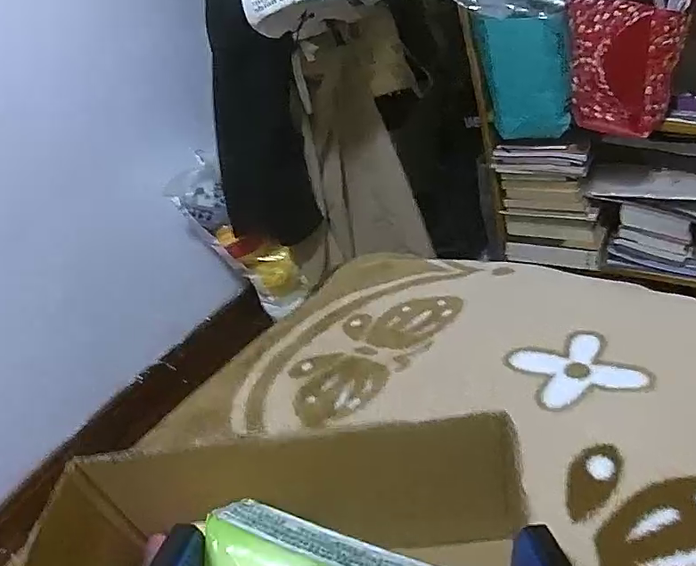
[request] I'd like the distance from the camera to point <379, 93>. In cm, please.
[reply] 108.5 centimetres
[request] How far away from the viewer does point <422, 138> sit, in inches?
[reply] 45.5 inches
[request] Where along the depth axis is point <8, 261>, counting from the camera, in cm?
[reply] 96.7 centimetres
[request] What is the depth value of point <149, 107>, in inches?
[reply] 45.2 inches
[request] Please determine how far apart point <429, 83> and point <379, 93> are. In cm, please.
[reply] 14.5 centimetres
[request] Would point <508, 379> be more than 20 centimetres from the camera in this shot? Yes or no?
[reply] Yes
